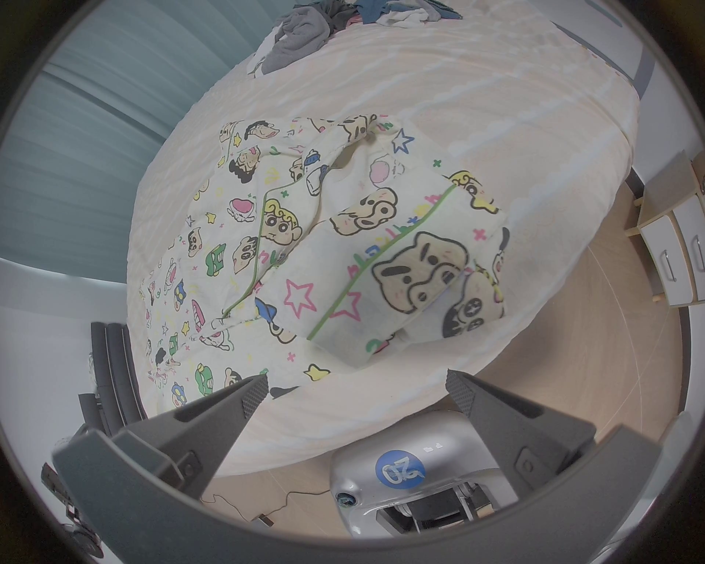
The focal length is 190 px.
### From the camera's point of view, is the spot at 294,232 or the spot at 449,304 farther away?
spot at 294,232

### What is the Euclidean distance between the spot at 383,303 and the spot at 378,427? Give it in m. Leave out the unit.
0.135

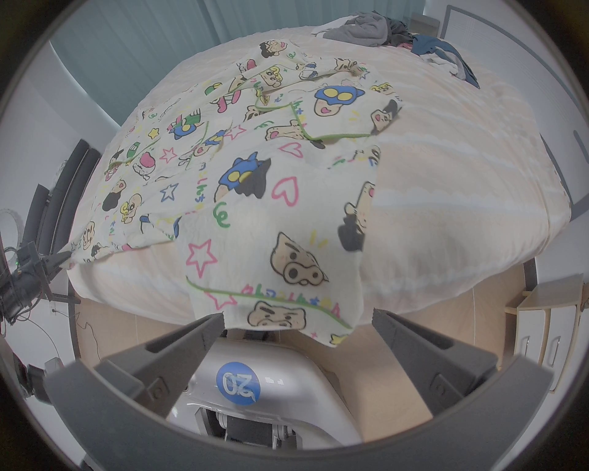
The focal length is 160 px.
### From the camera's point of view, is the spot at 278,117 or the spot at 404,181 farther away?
spot at 278,117

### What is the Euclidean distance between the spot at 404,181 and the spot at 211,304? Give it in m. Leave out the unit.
0.191

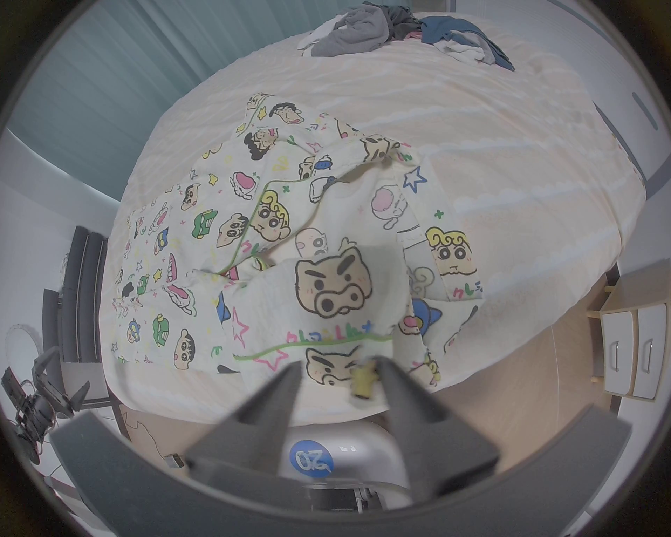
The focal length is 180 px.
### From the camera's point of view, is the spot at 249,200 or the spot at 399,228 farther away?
spot at 249,200

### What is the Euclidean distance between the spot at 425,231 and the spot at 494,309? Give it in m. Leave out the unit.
0.092

